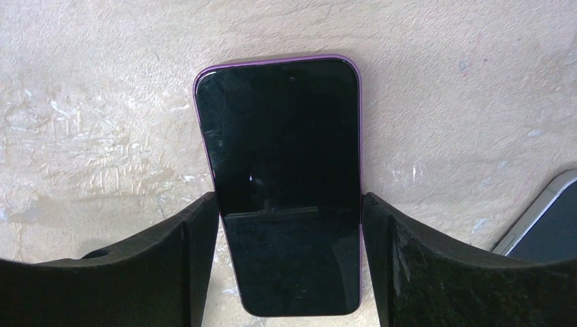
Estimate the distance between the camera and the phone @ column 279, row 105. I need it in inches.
5.0 inches
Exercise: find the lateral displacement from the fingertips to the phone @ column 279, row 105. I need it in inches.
0.2 inches left
